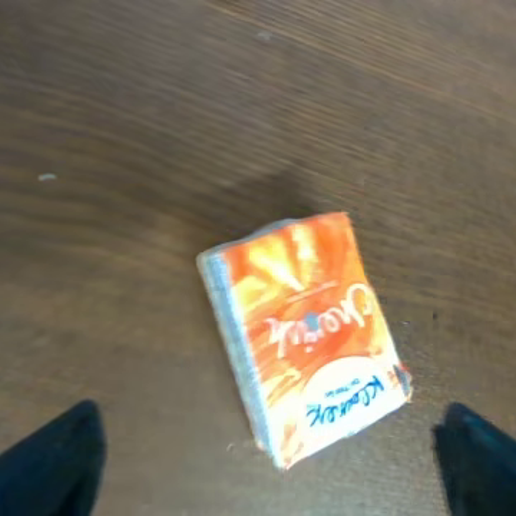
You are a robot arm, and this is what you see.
Q: So if I just push forward from here, do I pass within 2 centimeters of the orange pack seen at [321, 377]? Yes or no?
A: no
Q: What's the depth to the orange pack, in cm? Leave out the unit.
A: 15
